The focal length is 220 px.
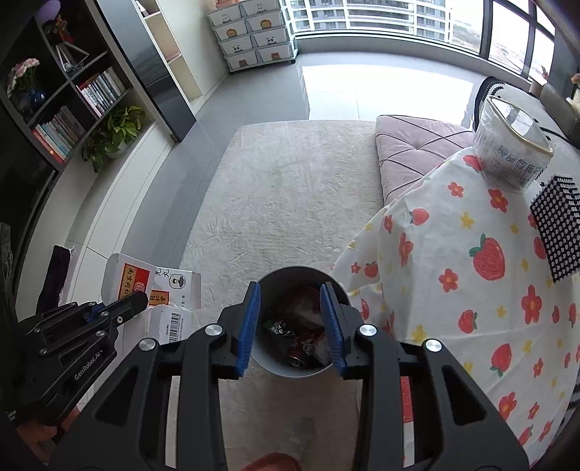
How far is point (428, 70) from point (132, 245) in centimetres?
266.8

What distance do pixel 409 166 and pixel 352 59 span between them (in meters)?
1.602

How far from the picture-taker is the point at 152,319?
0.165 metres

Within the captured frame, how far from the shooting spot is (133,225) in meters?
1.039

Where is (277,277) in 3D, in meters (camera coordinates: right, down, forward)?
(-0.027, 0.093, 0.468)

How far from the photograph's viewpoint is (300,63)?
1.623 metres

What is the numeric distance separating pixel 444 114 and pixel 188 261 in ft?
5.366

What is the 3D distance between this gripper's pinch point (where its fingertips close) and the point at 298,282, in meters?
0.411

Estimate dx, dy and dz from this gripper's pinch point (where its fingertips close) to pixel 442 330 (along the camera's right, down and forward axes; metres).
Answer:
(0.204, 0.094, 0.099)

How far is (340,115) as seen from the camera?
1.105 meters

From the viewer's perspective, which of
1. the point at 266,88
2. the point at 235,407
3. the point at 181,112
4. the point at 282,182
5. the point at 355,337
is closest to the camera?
the point at 355,337

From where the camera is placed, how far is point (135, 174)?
103.8 centimetres

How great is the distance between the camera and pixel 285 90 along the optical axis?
1.381 metres

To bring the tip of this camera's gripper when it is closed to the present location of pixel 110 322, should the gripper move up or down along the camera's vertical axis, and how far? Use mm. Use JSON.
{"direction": "down", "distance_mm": 24}

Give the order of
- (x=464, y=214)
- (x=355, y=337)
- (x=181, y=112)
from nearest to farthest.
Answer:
(x=355, y=337), (x=464, y=214), (x=181, y=112)

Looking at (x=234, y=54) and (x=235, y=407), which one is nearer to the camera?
(x=235, y=407)

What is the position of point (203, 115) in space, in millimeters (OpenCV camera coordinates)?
(-658, -904, 1452)

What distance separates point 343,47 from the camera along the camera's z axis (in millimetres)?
1633

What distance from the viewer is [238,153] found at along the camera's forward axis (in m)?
1.081

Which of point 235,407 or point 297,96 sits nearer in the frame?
point 235,407

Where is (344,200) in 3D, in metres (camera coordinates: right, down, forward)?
(0.208, -0.125, 0.820)

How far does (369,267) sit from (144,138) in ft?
4.516

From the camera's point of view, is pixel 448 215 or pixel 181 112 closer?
pixel 448 215

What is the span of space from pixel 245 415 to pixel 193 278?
0.623m

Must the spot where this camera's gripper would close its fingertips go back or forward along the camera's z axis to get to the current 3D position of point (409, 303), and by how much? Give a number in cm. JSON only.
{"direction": "forward", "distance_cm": 13.2}

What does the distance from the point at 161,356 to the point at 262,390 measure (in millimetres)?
673

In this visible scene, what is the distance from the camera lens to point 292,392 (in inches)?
21.68
